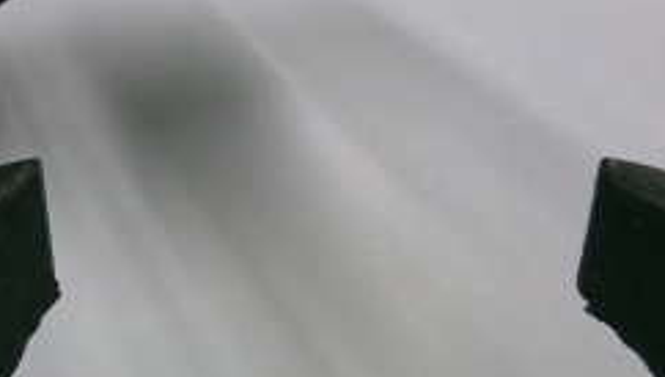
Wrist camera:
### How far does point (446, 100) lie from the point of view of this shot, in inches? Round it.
Around 11 inches.

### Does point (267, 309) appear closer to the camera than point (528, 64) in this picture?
Yes.

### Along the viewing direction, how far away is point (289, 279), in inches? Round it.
Around 9 inches.

